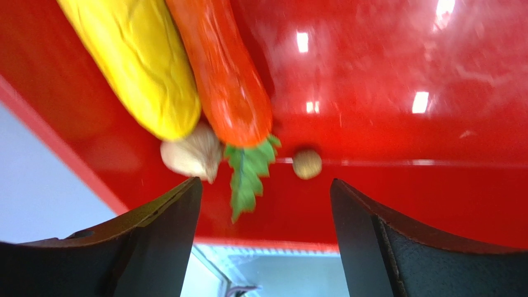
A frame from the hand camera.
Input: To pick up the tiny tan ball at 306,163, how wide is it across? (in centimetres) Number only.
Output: 2.4
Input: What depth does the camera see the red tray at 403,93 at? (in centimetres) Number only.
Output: 17.6
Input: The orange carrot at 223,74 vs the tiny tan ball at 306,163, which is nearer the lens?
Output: orange carrot
